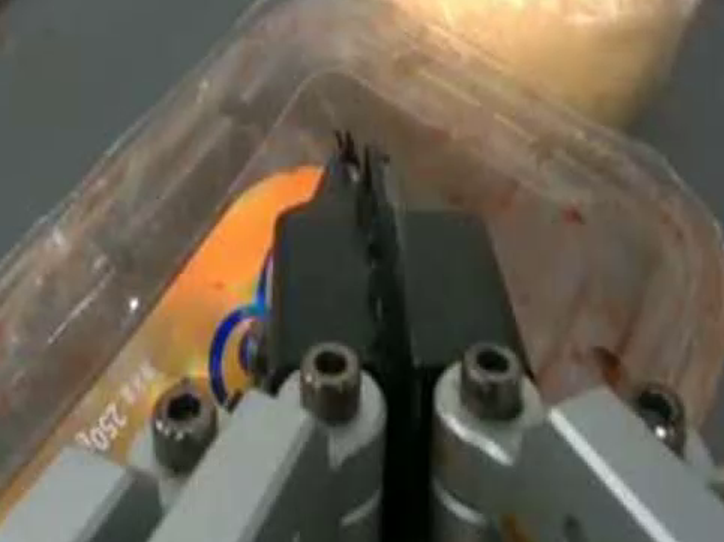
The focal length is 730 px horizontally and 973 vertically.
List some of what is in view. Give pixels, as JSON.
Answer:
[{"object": "clear clamshell box", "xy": [29, 354]}]

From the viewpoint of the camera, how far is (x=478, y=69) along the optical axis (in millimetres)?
158

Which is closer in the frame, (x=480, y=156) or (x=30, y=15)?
(x=480, y=156)

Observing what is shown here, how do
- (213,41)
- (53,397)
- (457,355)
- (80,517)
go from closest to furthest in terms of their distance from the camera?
(80,517)
(457,355)
(53,397)
(213,41)

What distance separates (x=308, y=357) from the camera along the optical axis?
0.308ft

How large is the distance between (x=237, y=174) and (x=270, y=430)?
0.099 m

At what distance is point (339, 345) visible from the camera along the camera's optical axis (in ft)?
0.338

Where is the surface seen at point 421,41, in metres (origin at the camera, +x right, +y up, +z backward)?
(0.013, 0.039, -0.161)

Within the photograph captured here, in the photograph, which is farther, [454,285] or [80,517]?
[454,285]

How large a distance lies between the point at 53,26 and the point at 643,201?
0.176 meters

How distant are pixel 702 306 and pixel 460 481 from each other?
0.089 metres

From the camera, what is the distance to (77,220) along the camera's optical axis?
0.175m

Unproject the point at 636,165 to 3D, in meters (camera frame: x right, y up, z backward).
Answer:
(0.062, 0.019, -0.171)

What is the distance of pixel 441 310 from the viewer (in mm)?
107

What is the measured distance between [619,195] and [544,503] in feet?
0.314

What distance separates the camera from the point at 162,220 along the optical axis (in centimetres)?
17.0

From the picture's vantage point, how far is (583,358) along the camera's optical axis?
151mm

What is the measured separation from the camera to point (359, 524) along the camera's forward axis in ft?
0.303
